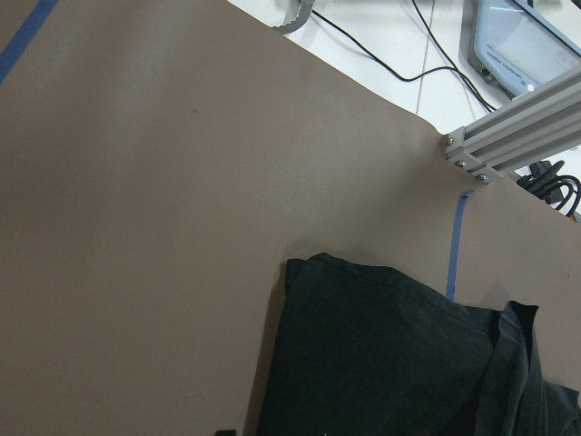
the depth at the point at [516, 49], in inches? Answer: 29
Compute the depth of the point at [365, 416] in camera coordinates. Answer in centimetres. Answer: 32
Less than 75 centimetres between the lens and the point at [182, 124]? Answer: yes
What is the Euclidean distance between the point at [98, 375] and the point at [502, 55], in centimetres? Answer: 75
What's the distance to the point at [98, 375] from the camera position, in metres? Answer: 0.25
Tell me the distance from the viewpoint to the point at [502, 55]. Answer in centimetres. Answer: 71
